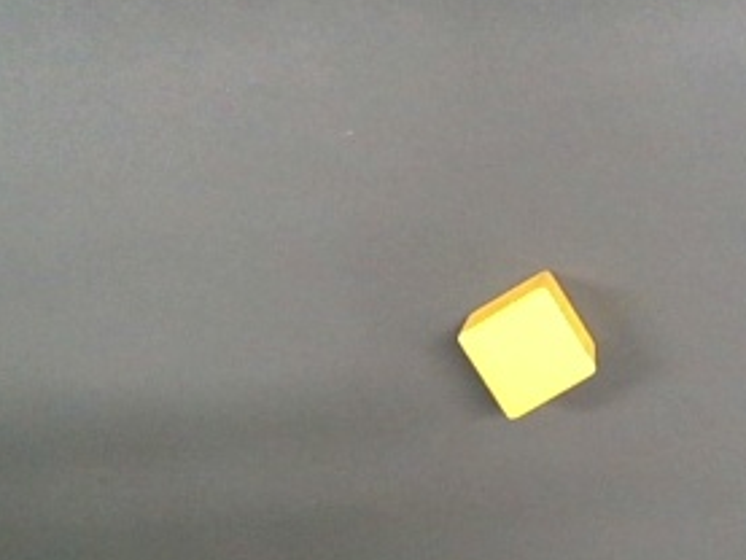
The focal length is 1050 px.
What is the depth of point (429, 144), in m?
0.541
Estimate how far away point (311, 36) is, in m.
0.534
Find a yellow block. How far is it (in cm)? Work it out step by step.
Location: (526, 340)
Edges: (499, 296), (558, 393)
Apparent size = sqrt((558 - 499)^2 + (393 - 296)^2) = 114 px
Real size ≈ 5.6 cm
Distance from the camera = focal length * real size / apparent size = 1050 * 5.6 / 114 = 51.6 cm
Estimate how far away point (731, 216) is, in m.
0.539
